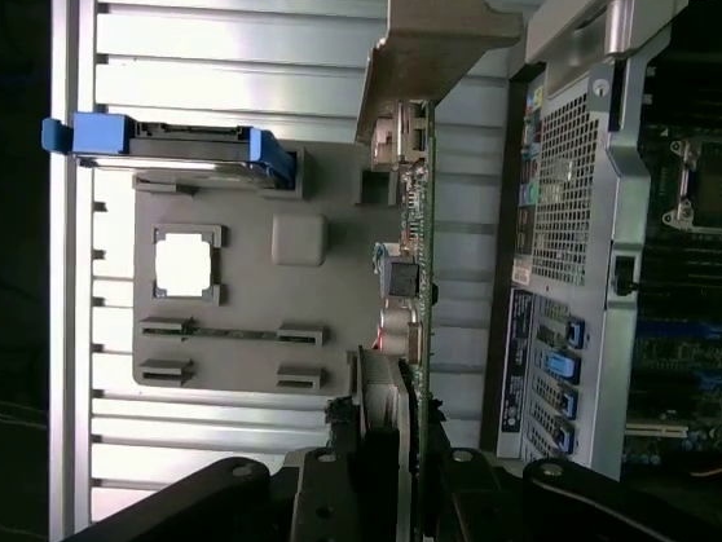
For the surface at (387, 225) and the surface at (577, 216), how much farther from the camera is the first?
(A) 18.9cm
(B) 12.0cm
Answer: B
Quick one: depth of the surface at (378, 189)?
(A) 38.4cm
(B) 24.5cm
Answer: A
distance from camera to the tray located at (242, 380)?
(A) 296.2cm
(B) 155.0cm
(C) 81.1cm
(D) 42.4cm
Answer: D
does the surface at (485, 529) exceed 4cm in distance from the camera
(A) No
(B) Yes
Answer: B
